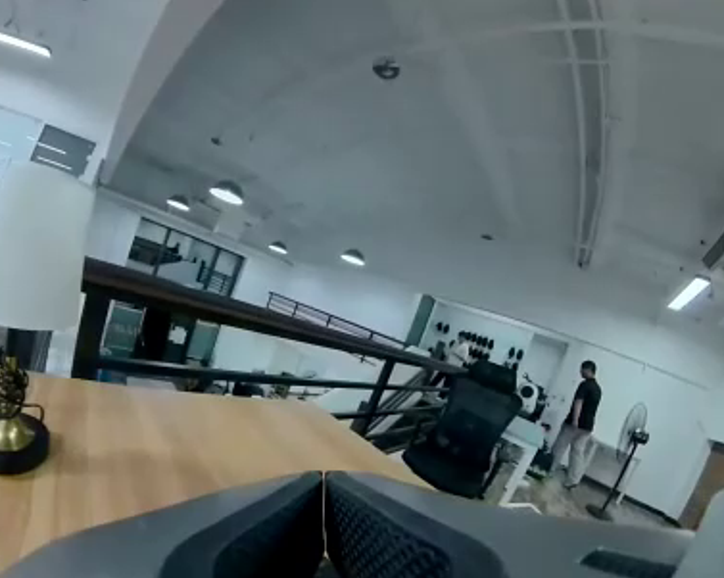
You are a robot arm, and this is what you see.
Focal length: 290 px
[INFO] the spot at pixel (586, 312) camera depth: 4.33 metres.
[INFO] the spot at pixel (552, 360) depth from viewpoint: 5.18 metres.
[INFO] nearer of the spot at pixel (356, 173) and the spot at pixel (135, 123): The spot at pixel (135, 123).
[INFO] the spot at pixel (271, 269)-the spot at pixel (160, 419) closer to camera: The spot at pixel (160, 419).
[INFO] the spot at pixel (523, 313) depth estimate: 4.82 metres.
